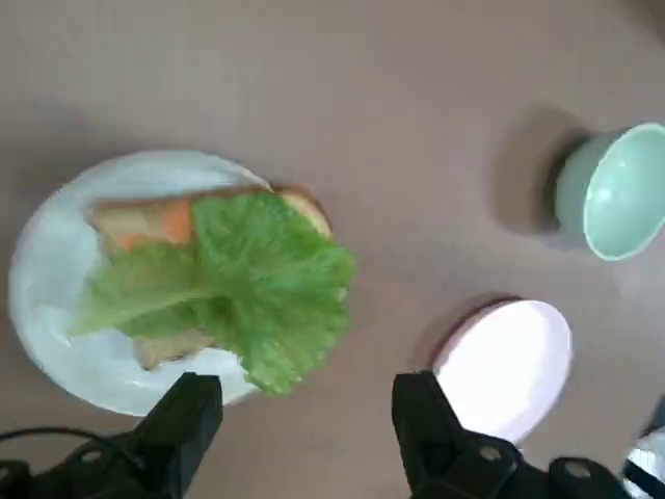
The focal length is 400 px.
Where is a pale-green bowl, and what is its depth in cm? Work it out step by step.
Pixel: (610, 184)
Edges: (609, 133), (609, 260)
Apparent size = 260 − 133 = 127 px
Physical size ≈ 11.5 cm
Depth = focal length × physical size ÷ apparent size = 400 × 11.5 ÷ 127 = 36.2 cm
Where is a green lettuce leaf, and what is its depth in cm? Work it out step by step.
Pixel: (260, 281)
Edges: (130, 251), (347, 316)
Apparent size = √((347 − 130)² + (316 − 251)²) = 227 px
Physical size ≈ 14.0 cm
Depth = focal length × physical size ÷ apparent size = 400 × 14.0 ÷ 227 = 24.7 cm
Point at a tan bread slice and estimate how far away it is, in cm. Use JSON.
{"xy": [114, 218], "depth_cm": 23.2}
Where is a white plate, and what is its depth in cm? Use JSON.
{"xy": [96, 366], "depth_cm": 26.6}
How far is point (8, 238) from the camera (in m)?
0.237
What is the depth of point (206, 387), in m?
0.122
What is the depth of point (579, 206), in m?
0.344
